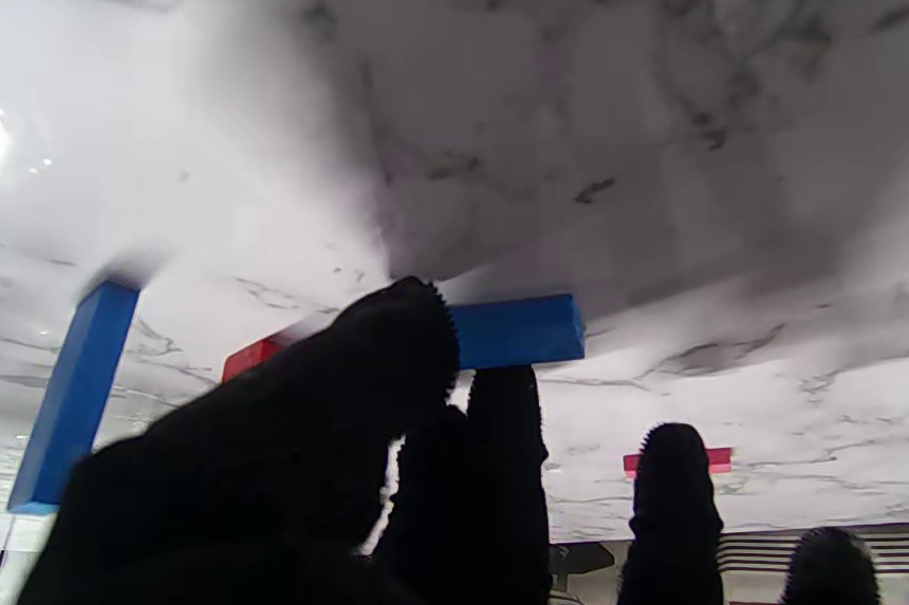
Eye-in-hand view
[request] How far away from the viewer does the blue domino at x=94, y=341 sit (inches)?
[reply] 4.3 inches from the camera.
